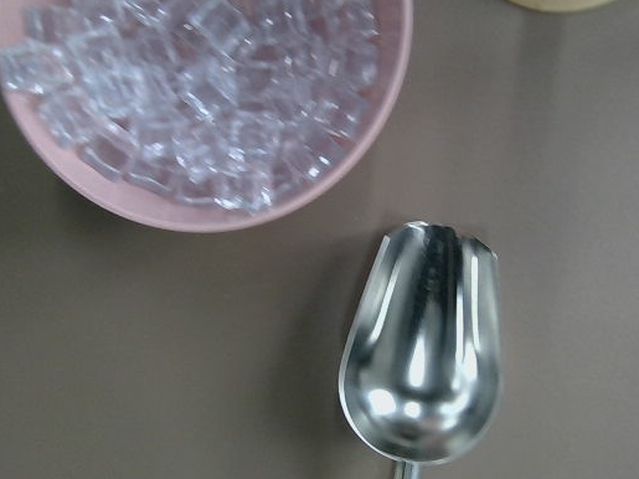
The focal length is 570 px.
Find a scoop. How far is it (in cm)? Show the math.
Location: (421, 358)
Endpoints: (340, 377), (491, 420)
Apparent size = √((491 - 340)² + (420 - 377)²) = 157 px
Physical size ≈ 10.2 cm
Distance = focal length × physical size / apparent size = 570 × 10.2 / 157 = 37.0 cm
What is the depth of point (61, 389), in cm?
39.7
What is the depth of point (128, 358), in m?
0.39
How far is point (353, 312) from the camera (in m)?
0.39
